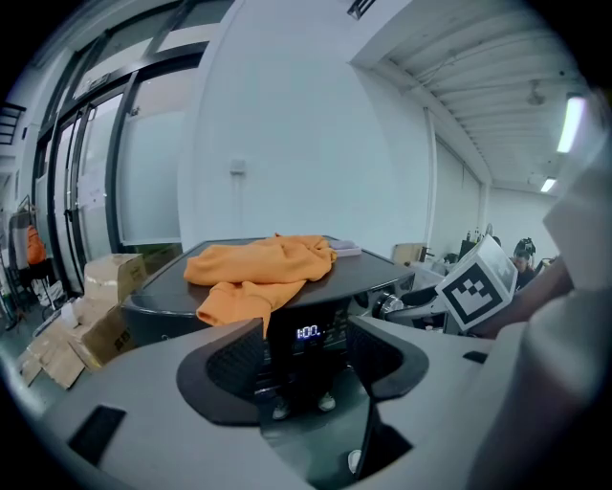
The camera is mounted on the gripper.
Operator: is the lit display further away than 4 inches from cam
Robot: yes
